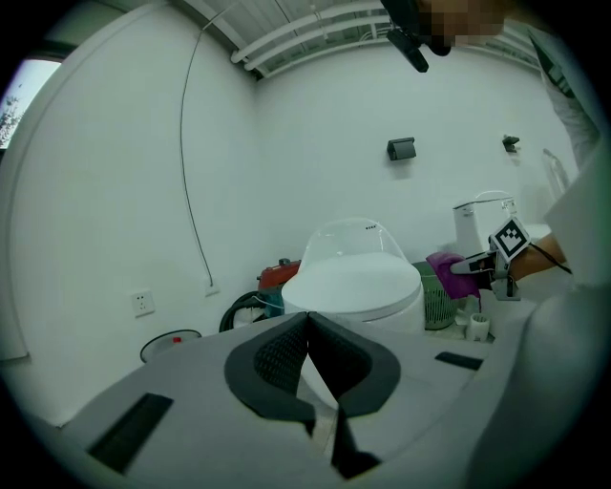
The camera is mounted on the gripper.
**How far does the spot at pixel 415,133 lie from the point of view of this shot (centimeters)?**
Roughly 75.4cm.

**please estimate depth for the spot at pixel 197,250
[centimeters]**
Roughly 62.3cm.

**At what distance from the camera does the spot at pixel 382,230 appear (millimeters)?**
Roughly 606mm.

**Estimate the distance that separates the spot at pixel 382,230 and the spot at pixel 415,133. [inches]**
Roughly 35.5in.

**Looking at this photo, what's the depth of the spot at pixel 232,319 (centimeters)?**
Roughly 68.3cm.

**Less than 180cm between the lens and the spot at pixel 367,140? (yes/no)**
Yes.

